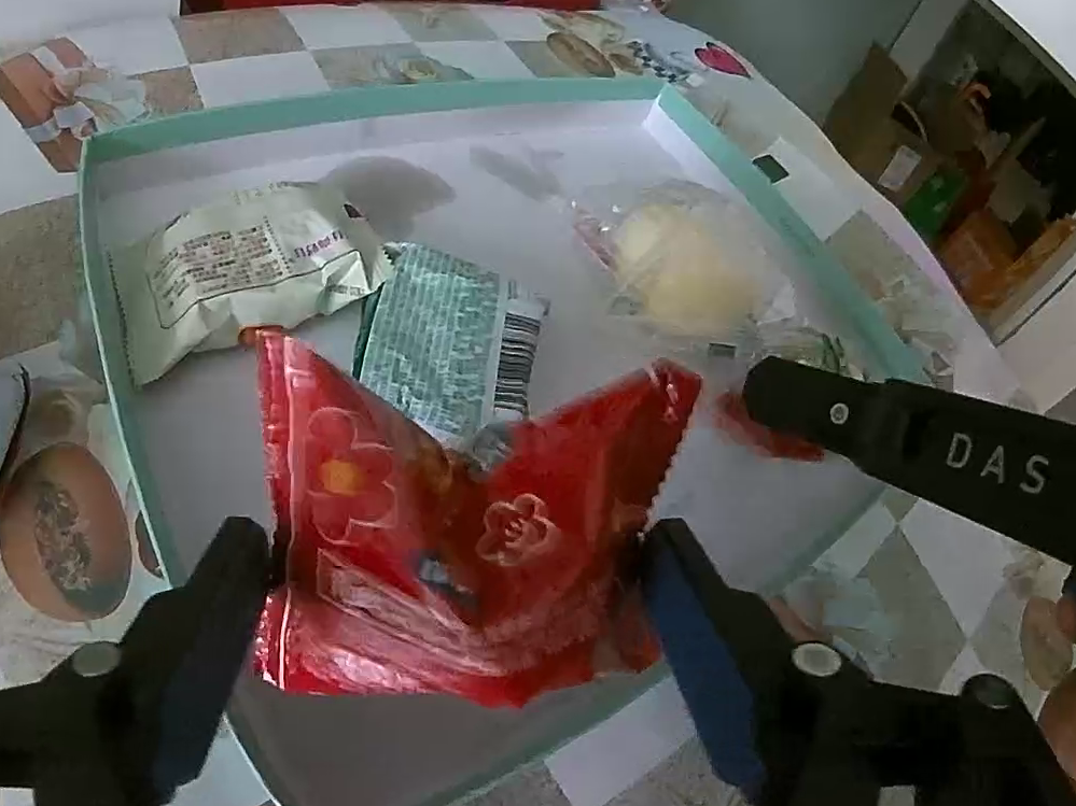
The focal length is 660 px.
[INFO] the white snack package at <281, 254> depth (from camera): 19.6 cm
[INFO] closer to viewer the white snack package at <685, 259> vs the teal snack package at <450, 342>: The teal snack package
